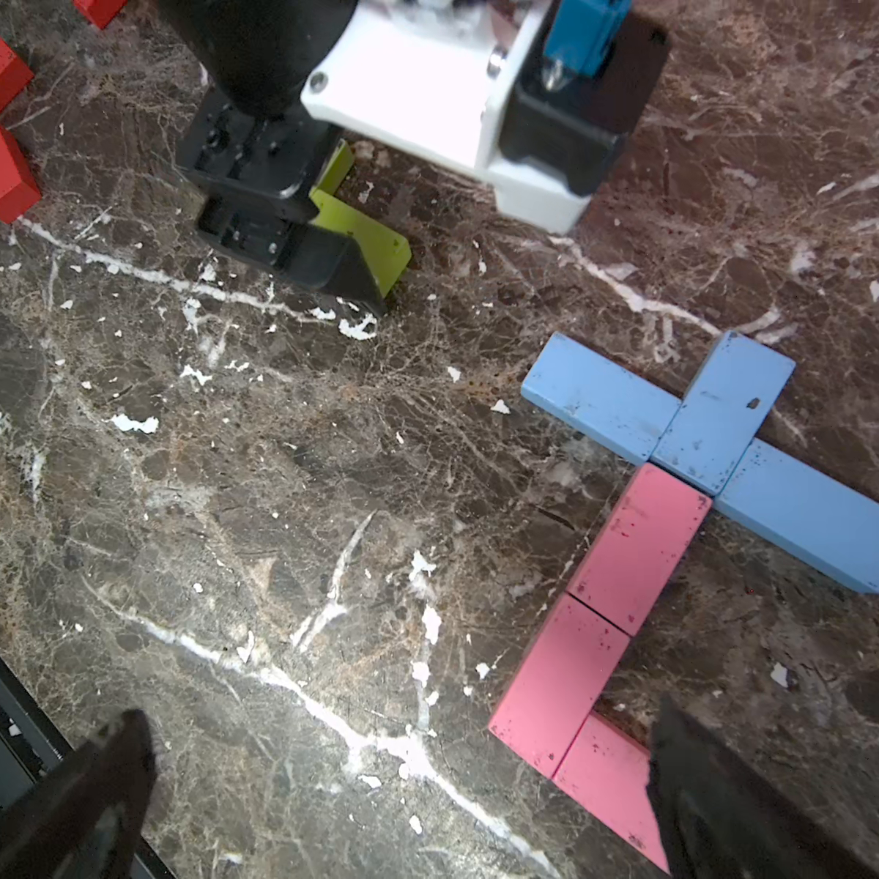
Is it a move to the right to line the TCP up with the pink block at column 625, row 569?
(A) Yes (B) No
A

